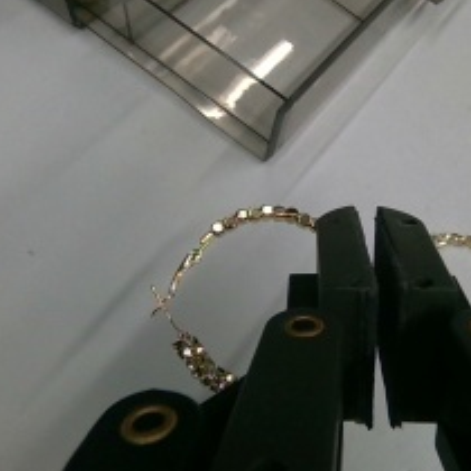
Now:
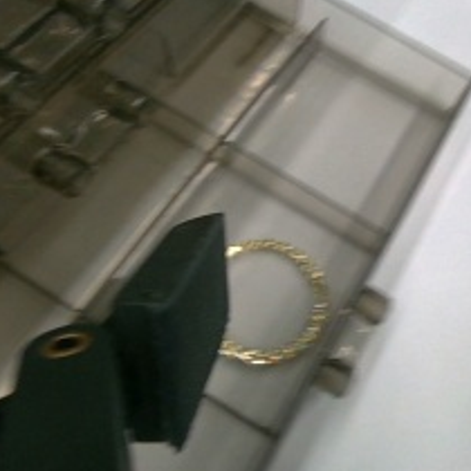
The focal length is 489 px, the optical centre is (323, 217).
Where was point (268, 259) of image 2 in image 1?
out of view
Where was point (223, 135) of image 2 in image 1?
out of view
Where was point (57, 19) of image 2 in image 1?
out of view
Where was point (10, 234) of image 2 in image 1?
out of view
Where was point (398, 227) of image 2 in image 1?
out of view
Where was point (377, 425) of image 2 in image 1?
[454, 53]
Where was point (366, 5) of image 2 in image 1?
out of view
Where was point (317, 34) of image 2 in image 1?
out of view
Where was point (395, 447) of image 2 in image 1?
[467, 68]
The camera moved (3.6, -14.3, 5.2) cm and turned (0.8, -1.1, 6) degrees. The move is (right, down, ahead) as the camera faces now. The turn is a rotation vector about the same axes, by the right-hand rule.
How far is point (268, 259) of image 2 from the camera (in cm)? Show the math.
Match in image 1: out of view, so can't triangulate
Depth by eye ≈ 17.7 cm
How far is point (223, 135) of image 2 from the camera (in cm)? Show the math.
Match in image 1: out of view, so can't triangulate
Depth by eye ≈ 19.5 cm
